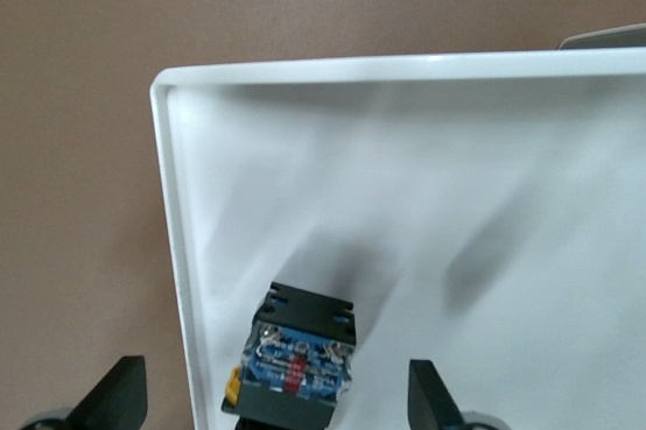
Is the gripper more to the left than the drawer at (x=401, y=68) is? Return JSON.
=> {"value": true}
